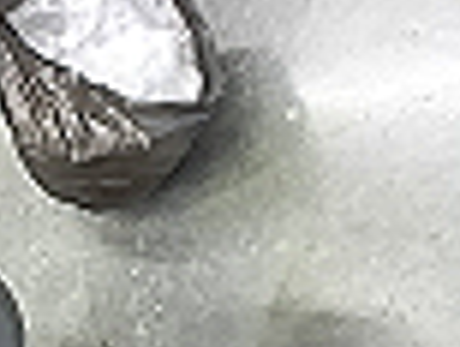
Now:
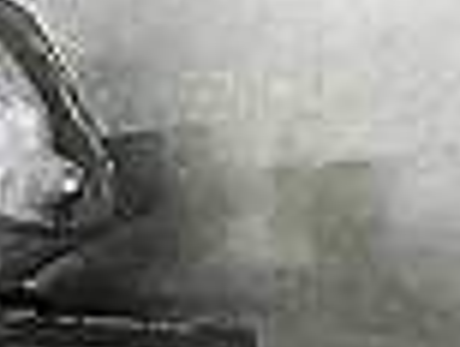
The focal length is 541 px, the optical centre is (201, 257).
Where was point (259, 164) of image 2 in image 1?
[258, 301]
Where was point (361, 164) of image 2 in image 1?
[335, 317]
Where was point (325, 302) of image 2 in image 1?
out of view
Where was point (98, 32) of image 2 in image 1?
hidden
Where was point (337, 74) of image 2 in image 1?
[325, 246]
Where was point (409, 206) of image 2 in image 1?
out of view
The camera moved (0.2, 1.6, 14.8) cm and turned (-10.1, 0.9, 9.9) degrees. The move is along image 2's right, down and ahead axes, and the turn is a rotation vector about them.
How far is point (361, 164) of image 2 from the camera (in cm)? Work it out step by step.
In image 1: (335, 317)
Lens distortion: small
With the camera's turn undone = (335, 317) rotated by (10.1, -0.9, -9.9) degrees = (326, 199)
Parallax in x = 326 - 361 = -35 px
Pixels from centre = 326 - 201 = 125 px
Depth = (focal length * move right - pixels from centre * move ahead) / parallax = (541 * 0.2 - 125 * 14.8) / (-35) = (108.2 - 1850) / (-35) = -1741.8 / (-35) = 49.8 cm
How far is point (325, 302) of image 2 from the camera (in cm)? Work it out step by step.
In image 1: out of view, so can't triangulate
Depth by eye ~ 52.2 cm
